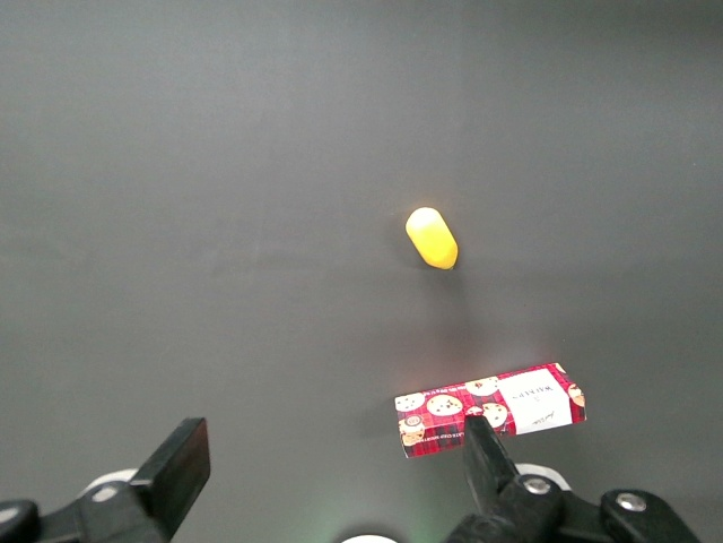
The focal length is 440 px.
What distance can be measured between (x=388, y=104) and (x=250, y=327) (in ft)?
1.142

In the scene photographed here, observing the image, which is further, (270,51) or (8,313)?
(8,313)

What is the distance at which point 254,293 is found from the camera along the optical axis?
0.601 metres

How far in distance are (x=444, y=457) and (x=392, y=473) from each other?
0.083 m

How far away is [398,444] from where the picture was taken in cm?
66.6

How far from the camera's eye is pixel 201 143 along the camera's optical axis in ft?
1.821

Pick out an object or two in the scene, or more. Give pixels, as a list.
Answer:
- box (489, 408)

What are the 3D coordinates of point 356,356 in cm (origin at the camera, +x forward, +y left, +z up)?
(62.0, 1.2, -11.2)

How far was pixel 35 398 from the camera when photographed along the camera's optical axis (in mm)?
635

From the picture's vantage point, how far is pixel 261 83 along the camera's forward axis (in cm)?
53.7

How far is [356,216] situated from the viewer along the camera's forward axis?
57.6 cm

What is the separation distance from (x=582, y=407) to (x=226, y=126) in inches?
23.12

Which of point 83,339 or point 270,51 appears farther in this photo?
point 83,339

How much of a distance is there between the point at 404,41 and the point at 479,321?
0.371 m

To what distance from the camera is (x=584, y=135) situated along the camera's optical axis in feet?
1.808

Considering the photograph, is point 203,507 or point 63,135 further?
point 203,507

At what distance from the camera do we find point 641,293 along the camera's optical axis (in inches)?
23.53

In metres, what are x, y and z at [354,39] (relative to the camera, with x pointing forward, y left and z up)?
(0.525, 0.013, 0.287)
